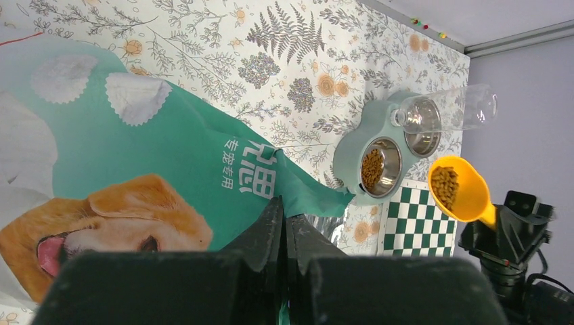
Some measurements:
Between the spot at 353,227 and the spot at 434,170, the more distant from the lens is the spot at 353,227.
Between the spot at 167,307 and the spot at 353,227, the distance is 61 cm.
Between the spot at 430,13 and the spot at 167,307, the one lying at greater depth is the spot at 430,13.
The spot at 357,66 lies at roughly 58 cm from the camera.
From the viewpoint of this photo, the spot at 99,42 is 35 cm away.
